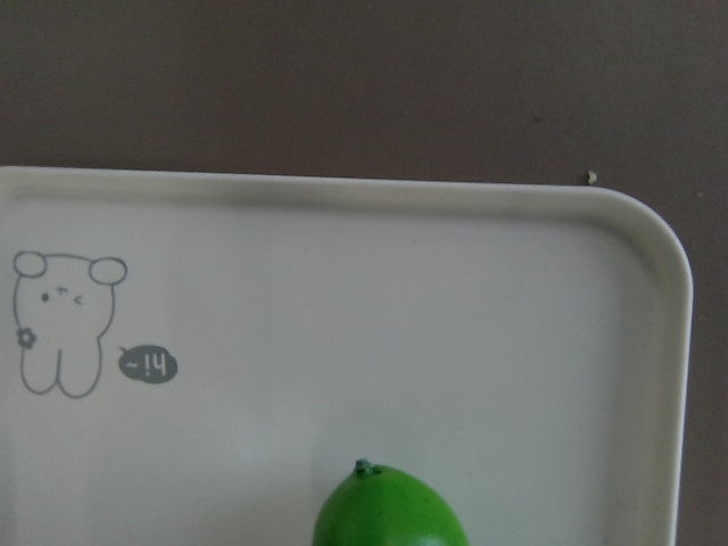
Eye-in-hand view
Tell me the distance between the spot at (214, 106) and the spot at (631, 220). [mm] Roughly is fine.
=> 171 mm
Check the photo: how much farther is the spot at (214, 106) than the spot at (631, 220) in mm? Roughly is fine.
=> 44 mm
What's the distance from my viewpoint to the spot at (626, 471) in mm? Roughly is fine.
=> 183 mm
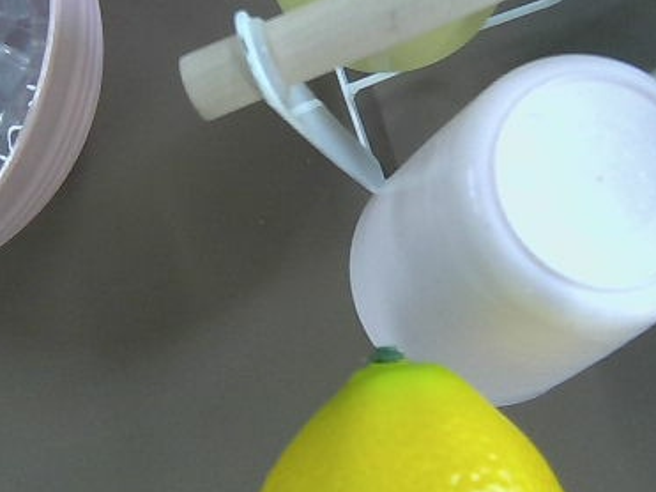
Tell me the distance between the spot at (335, 289) and the spot at (184, 13). [mm] Roughly is fine.
=> 136 mm
What's the distance from my viewpoint to the spot at (29, 253) in mm? Roughly is fine.
=> 363 mm
